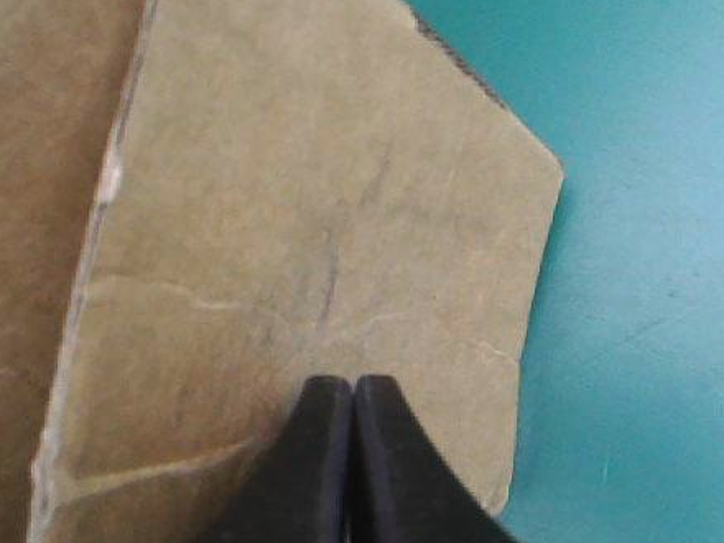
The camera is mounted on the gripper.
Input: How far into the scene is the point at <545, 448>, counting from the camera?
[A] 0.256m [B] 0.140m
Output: A
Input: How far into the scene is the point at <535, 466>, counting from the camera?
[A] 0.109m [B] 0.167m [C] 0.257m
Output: C
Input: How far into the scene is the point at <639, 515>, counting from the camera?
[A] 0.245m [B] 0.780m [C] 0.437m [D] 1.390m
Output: A
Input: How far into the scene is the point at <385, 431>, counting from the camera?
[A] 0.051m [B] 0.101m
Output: B
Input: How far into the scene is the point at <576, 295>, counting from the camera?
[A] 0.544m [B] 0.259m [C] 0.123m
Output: B
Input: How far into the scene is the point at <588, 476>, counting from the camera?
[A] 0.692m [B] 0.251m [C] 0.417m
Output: B
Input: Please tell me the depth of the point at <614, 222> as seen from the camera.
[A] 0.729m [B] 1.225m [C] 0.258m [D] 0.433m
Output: C
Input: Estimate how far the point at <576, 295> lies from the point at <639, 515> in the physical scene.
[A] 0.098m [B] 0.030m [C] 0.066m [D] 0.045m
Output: C
